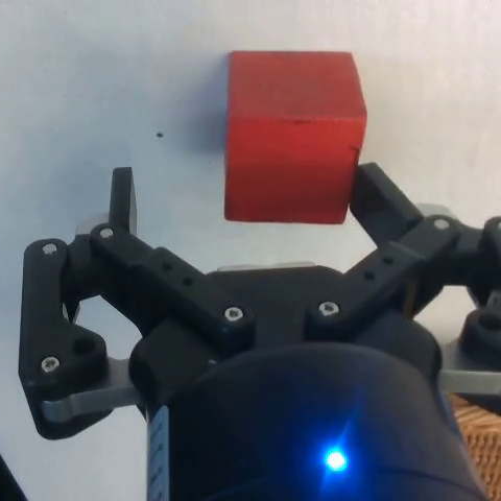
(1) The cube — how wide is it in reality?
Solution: 44 millimetres
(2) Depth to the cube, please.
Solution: 209 millimetres
